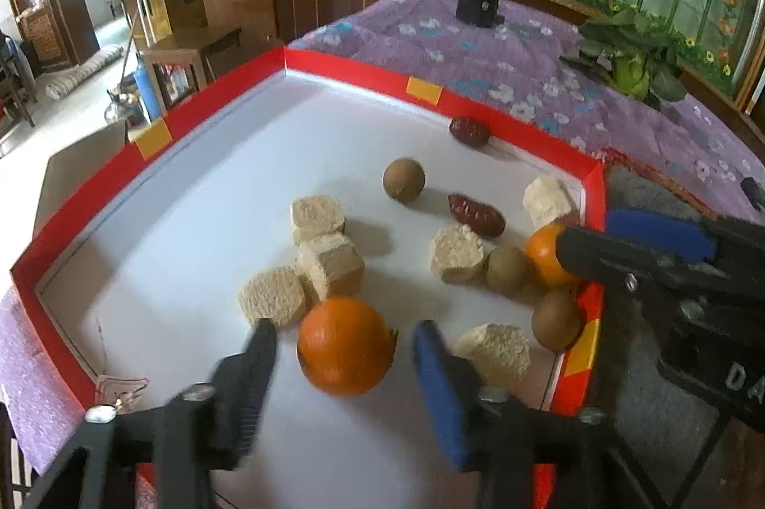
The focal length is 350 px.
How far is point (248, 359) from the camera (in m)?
0.09
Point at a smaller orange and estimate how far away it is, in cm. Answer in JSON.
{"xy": [347, 345], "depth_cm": 10.4}
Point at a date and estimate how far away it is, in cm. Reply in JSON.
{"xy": [471, 213], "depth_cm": 16.4}
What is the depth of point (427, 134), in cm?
22.0
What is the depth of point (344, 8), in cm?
119.8
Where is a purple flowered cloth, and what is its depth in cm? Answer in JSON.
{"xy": [509, 66], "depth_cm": 30.9}
